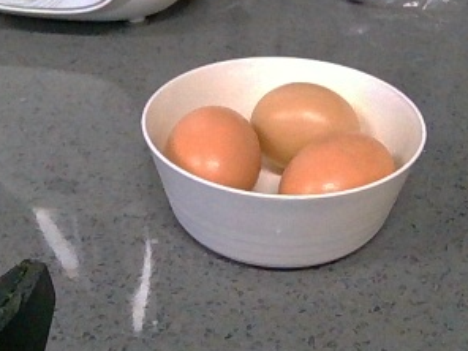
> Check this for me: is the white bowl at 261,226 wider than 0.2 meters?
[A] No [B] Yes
[A]
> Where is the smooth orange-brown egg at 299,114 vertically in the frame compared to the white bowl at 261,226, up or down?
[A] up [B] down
[A]
